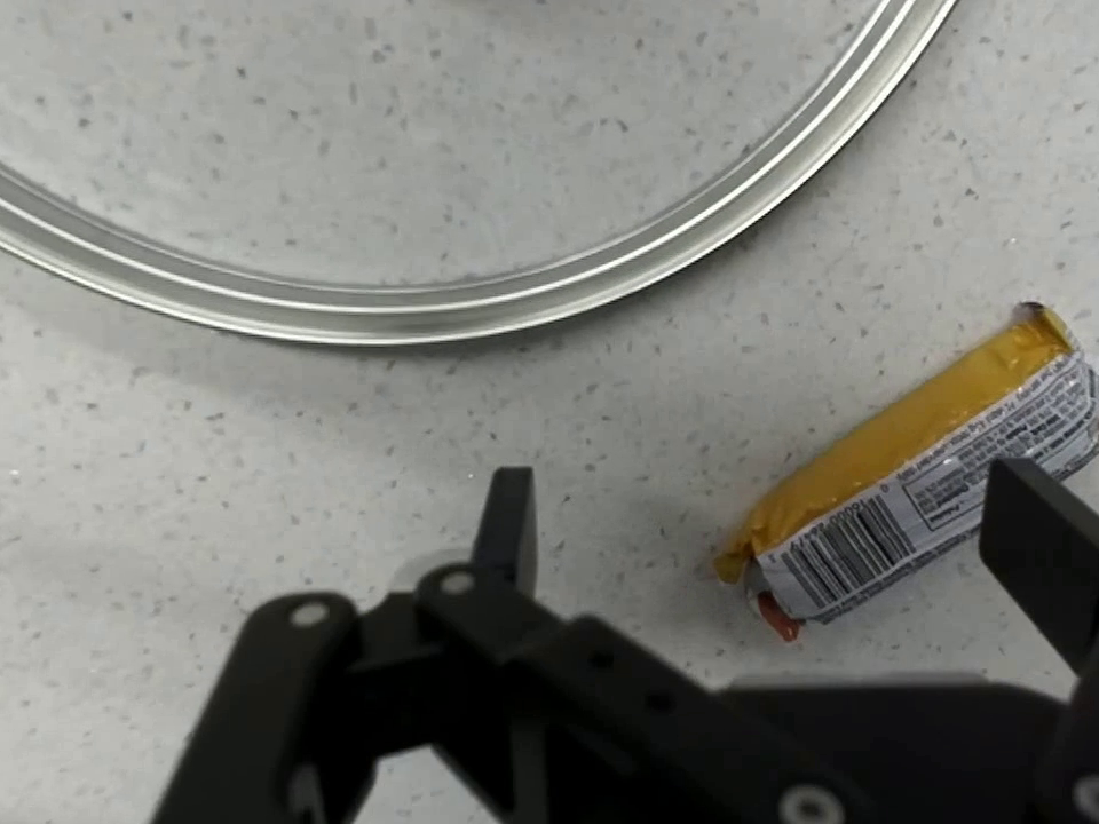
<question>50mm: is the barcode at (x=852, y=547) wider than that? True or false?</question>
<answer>False.</answer>
